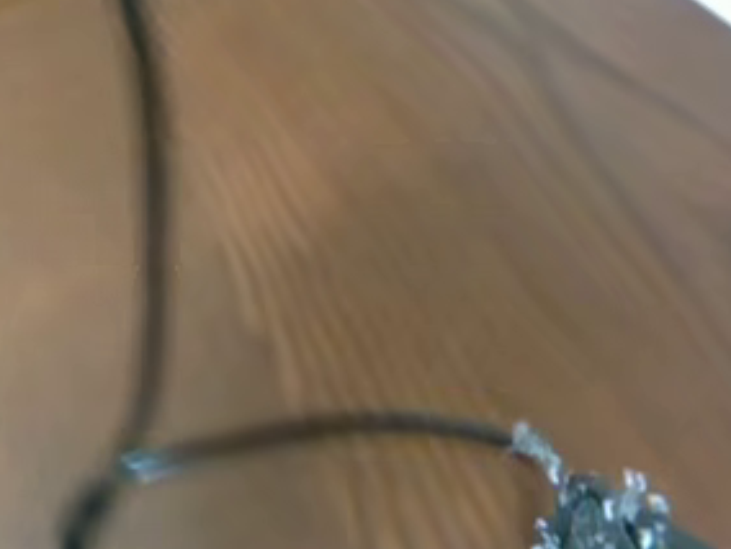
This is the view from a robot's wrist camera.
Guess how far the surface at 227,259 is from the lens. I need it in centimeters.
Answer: 51.7 centimeters
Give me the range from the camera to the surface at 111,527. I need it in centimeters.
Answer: 41.9 centimeters
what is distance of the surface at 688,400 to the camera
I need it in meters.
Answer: 0.436 meters
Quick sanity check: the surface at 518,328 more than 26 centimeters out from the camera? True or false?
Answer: true
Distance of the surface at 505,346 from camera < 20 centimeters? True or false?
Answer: false
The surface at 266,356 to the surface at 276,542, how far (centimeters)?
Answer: 10.6 centimeters
